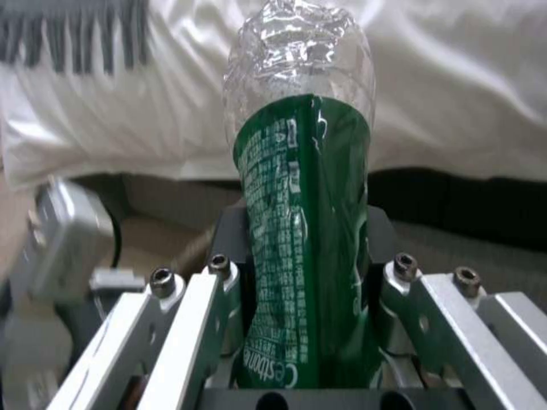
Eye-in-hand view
Operator: Estimate how far from the lens the spot at (93, 113) is. Give it in cm. Format: JSON
Robot: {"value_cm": 38.6}
Operator: From the camera, how far is the spot at (184, 106) (cm)? Format: JSON
Robot: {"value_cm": 34.8}
Operator: Where along the depth axis is the spot at (127, 69), counting from the camera (cm)? Format: JSON
Robot: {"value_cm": 35.7}
Operator: How far away from the viewer does the spot at (166, 83) sit (cm)? Format: JSON
Robot: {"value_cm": 34.7}
Operator: Tell me the distance from the viewpoint to the spot at (172, 102). Give it in cm. Format: JSON
Robot: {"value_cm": 34.9}
Operator: How much distance lies between the spot at (135, 57) and the spot at (166, 83), point to point (cm)? Format: JSON
Robot: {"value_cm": 5.0}
Operator: I'd like the distance from the camera to the spot at (135, 57). Give it in cm. Format: JSON
Robot: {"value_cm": 35.1}
Operator: The spot at (138, 142) — depth (cm)? Format: JSON
Robot: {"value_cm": 37.5}
